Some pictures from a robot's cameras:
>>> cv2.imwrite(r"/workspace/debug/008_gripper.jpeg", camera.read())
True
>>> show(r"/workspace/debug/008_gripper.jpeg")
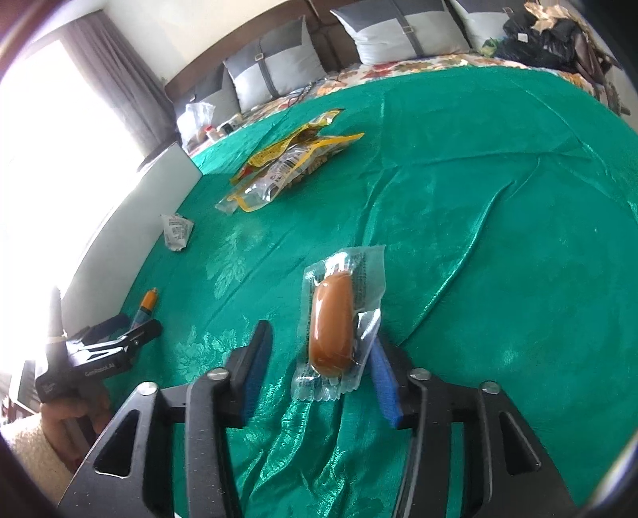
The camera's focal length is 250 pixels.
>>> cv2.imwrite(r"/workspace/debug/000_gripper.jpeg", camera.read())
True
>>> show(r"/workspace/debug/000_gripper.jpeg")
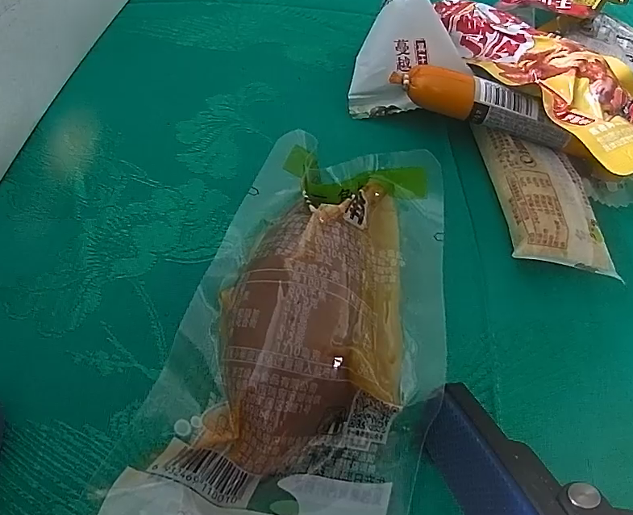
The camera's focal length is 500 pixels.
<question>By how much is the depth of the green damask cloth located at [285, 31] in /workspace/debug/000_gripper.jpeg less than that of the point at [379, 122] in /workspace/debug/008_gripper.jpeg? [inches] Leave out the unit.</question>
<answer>2.2</answer>
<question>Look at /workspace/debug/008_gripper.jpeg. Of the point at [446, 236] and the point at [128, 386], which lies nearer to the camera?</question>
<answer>point at [446, 236]</answer>
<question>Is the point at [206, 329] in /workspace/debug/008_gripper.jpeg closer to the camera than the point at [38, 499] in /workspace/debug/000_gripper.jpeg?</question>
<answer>No</answer>
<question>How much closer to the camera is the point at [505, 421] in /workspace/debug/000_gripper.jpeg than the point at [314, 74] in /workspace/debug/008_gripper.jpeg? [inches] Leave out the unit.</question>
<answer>33.8</answer>
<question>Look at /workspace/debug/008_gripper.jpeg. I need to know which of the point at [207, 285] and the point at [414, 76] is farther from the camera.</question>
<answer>point at [414, 76]</answer>
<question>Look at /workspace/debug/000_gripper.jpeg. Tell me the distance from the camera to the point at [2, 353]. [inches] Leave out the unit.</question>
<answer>4.2</answer>
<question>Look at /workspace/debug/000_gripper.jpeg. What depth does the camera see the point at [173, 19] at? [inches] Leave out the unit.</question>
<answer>8.4</answer>
